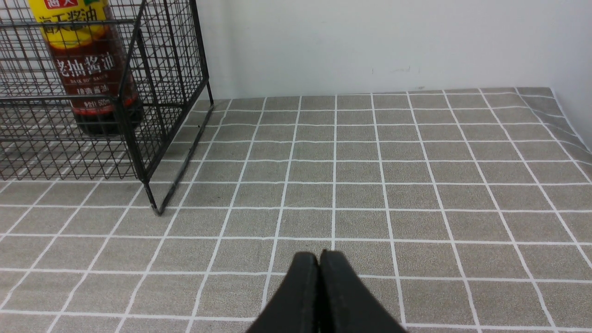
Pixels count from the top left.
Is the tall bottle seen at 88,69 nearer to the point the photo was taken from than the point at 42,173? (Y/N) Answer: Y.
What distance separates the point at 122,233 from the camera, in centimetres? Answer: 38.5 cm.
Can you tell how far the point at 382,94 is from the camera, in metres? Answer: 0.592 m.
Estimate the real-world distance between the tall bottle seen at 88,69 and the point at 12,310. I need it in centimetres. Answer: 22.1 cm.
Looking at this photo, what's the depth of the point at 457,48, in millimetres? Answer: 555 mm.
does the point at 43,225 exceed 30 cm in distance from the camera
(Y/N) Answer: Y.
